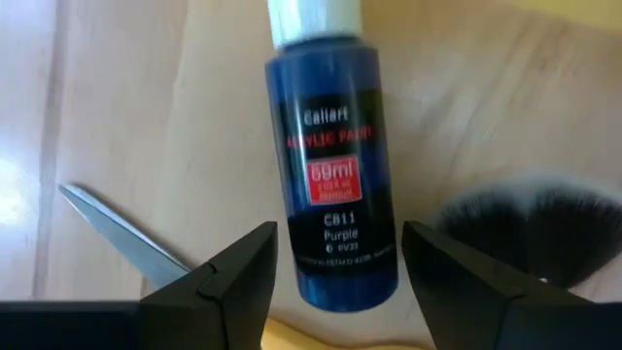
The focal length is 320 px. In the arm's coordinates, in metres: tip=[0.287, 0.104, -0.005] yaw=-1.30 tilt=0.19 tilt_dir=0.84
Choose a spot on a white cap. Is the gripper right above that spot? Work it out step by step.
White cap: at (316, 17)
Spot straight below the gripper: (342, 232)
Error right in the image ≈ -0.008 m
Error up in the image ≈ 0.065 m
Image right, in the arm's axes = (cos(yaw), sin(yaw)) = (cos(-1.30), sin(-1.30)) = (0.267, -0.964)
Image up, in the arm's axes = (-sin(yaw), cos(yaw)) = (0.964, 0.267)
Move = error right × image right + error up × image up = -0.008 × (0.267, -0.964) + 0.065 × (0.964, 0.267) = (0.061, 0.025) m
New position = tip + move = (0.287, 0.104) + (0.061, 0.025) = (0.348, 0.129) m
Distance to move = √(0.061² + 0.025²) = 0.066 m
Lined up (within 0.02 m)? 0.066 ≥ 0.02, so no
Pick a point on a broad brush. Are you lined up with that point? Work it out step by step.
Broad brush: at (530, 228)
Spot straight below the gripper: (342, 232)
Error right in the image ≈ 0.067 m
Error up in the image ≈ 0.000 m
Image right, in the arm's axes = (cos(yaw), sin(yaw)) = (cos(-1.30), sin(-1.30)) = (0.267, -0.964)
Image up, in the arm's axes = (-sin(yaw), cos(yaw)) = (0.964, 0.267)
Move = error right × image right + error up × image up = 0.067 × (0.267, -0.964) + 0.000 × (0.964, 0.267) = (0.018, -0.065) m
New position = tip + move = (0.287, 0.104) + (0.018, -0.065) = (0.305, 0.039) m
Distance to move = √(0.018² + (-0.065)²) = 0.067 m
Lined up (within 0.02 m)? 0.067 ≥ 0.02, so no
